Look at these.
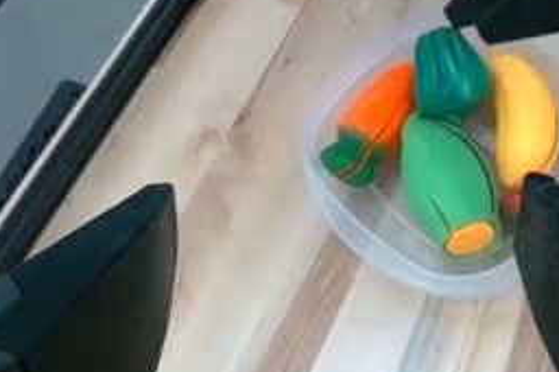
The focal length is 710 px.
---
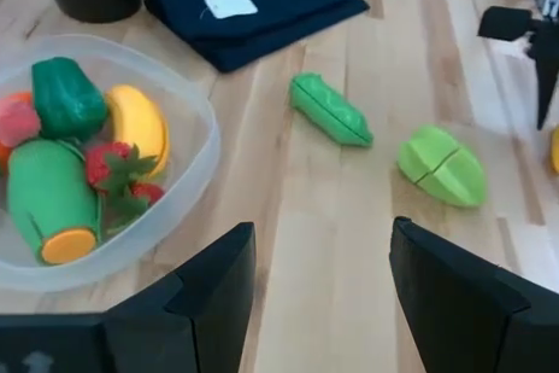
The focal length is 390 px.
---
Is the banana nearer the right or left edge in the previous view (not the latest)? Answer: right
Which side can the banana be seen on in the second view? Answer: left
